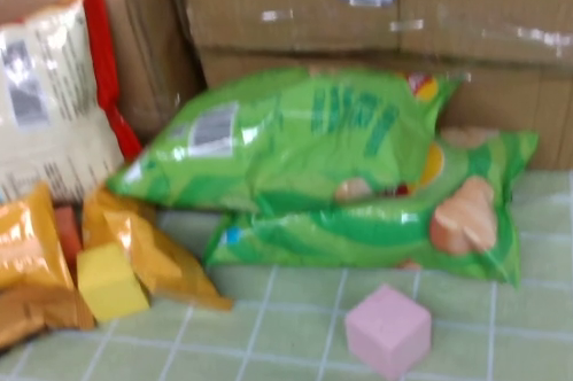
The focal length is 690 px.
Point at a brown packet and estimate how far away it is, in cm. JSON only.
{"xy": [26, 311], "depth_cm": 44.3}
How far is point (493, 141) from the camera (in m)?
0.457
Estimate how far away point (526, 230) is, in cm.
46.9
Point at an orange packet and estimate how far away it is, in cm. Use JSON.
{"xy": [164, 265], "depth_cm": 41.3}
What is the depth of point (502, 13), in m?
0.411
